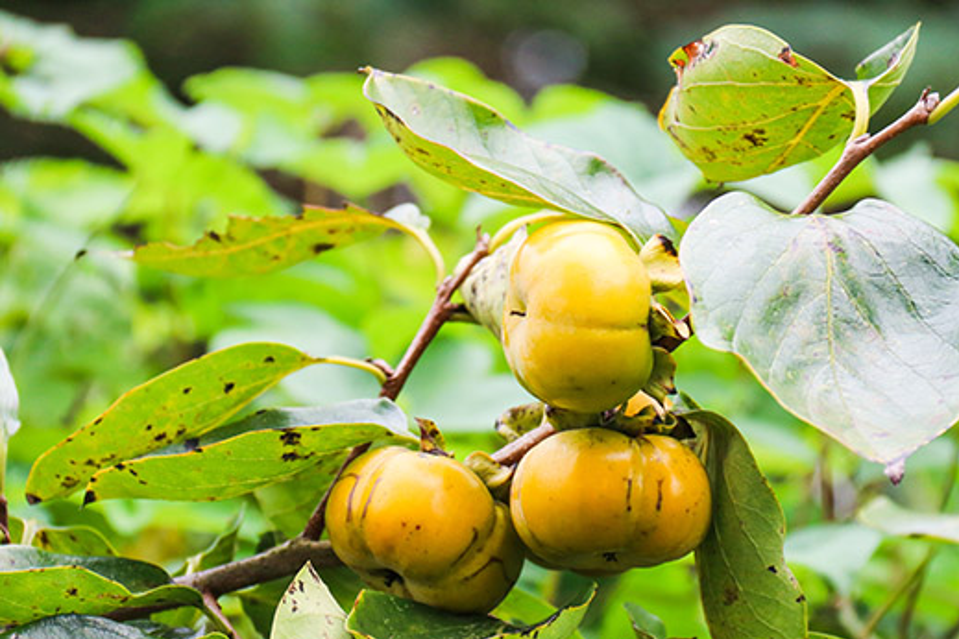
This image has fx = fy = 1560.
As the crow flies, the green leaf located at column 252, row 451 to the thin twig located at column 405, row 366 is 59 mm.
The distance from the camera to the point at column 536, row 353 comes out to 394 mm.
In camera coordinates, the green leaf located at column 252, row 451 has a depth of 425 mm.
